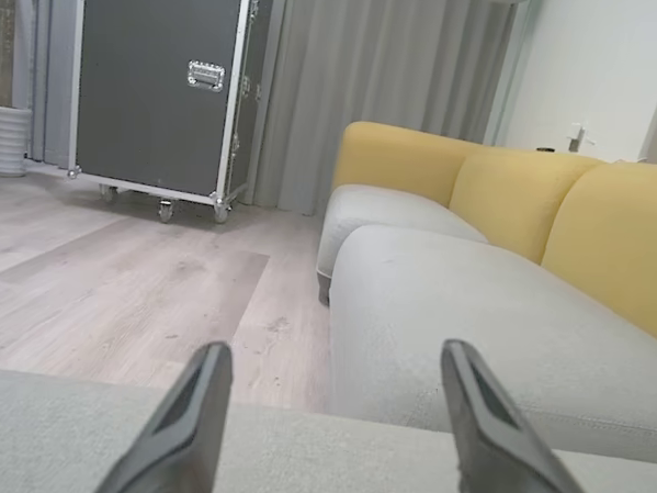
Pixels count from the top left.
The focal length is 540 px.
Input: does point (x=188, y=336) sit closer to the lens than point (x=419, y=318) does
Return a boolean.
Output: False
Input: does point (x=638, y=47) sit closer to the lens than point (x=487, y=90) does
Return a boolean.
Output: True
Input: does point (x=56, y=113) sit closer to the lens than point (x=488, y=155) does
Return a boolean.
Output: False
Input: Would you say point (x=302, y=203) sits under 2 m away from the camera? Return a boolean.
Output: False
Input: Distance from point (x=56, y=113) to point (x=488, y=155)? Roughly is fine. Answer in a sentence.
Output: Point (x=488, y=155) and point (x=56, y=113) are 2.7 m apart.
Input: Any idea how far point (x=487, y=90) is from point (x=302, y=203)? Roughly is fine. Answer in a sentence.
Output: Point (x=487, y=90) and point (x=302, y=203) sit about 1.4 m from each other.
